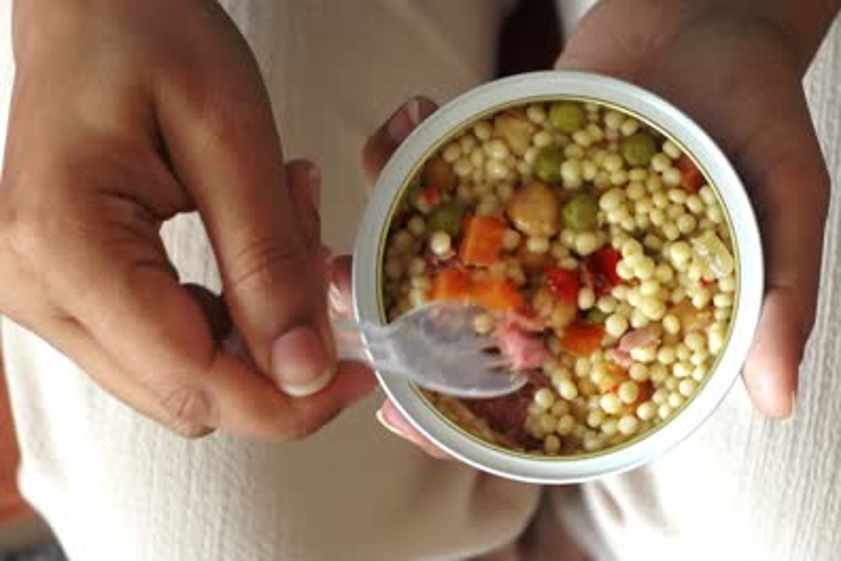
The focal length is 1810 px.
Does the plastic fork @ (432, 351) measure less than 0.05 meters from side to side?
yep
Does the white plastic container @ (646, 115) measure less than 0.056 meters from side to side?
nope
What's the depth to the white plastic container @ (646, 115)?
18 inches
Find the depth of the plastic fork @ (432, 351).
17 inches
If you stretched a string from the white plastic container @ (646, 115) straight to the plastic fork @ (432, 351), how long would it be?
3 inches
